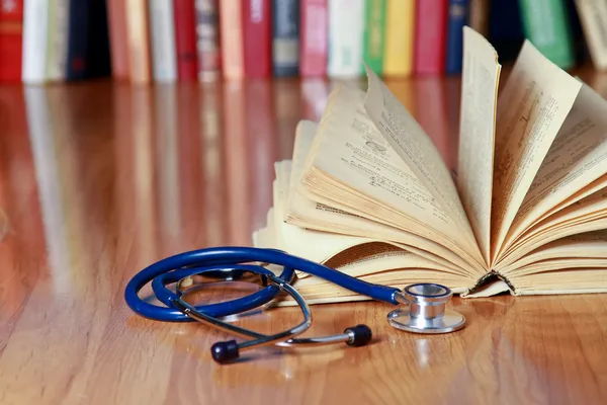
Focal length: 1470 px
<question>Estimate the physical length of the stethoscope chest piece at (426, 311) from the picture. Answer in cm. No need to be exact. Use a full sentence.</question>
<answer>Measured end to end, the stethoscope chest piece at (426, 311) is approximately 4 centimetres.</answer>
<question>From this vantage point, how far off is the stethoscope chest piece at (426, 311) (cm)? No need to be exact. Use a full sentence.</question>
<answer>Along the camera's viewing axis, the stethoscope chest piece at (426, 311) is 85 centimetres out.</answer>
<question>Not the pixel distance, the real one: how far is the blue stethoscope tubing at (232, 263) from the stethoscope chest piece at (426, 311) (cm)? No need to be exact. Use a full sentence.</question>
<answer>Taking depth into account, the blue stethoscope tubing at (232, 263) and the stethoscope chest piece at (426, 311) are 13 centimetres apart.</answer>
